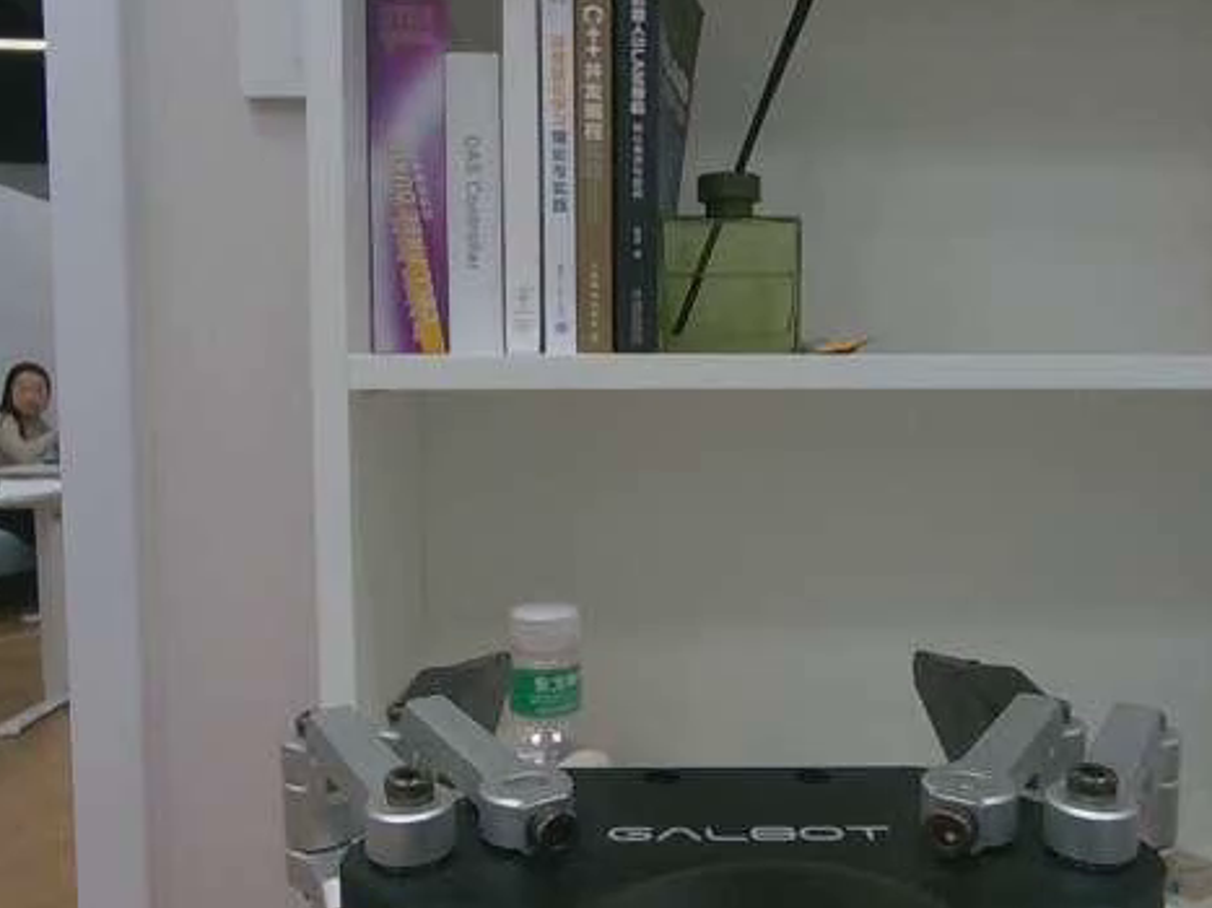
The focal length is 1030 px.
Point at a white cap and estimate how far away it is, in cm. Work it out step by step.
Location: (541, 626)
Opposite edges: (509, 629), (577, 629)
Size in the image = 577 - 509 = 68 px
Actual size: about 3.7 cm
Distance = focal length * actual size / size in the image = 1030 * 3.7 / 68 = 56.0 cm
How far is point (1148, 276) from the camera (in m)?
0.802
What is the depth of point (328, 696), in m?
0.531
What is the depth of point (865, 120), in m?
0.776
